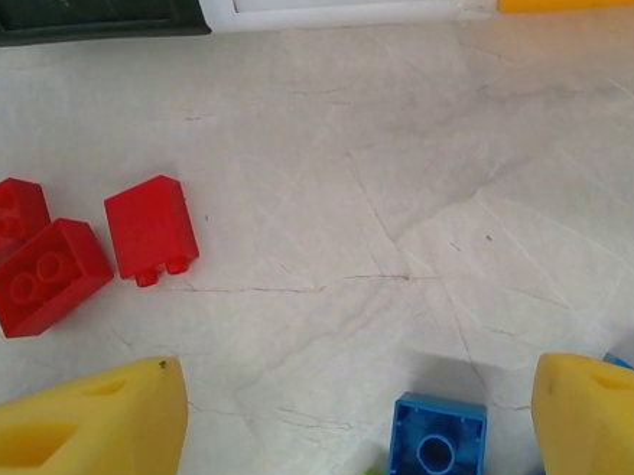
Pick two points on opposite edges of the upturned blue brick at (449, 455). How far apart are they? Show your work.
Real size ≈ 3.2 cm
Opposite edges: (390, 450), (482, 459)
Apparent size = sqrt((482 - 390)^2 + (459 - 450)^2) = 92 px
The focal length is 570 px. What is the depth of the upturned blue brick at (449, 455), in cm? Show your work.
Distance = focal length * real size / apparent size = 570 * 3.2 / 92 = 19.8 cm
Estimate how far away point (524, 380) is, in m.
0.21
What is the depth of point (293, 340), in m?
0.24
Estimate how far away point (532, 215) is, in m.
0.22
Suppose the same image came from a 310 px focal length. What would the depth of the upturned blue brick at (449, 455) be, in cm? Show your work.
Distance = focal length * real size / apparent size = 310 * 3.2 / 92 = 10.8 cm
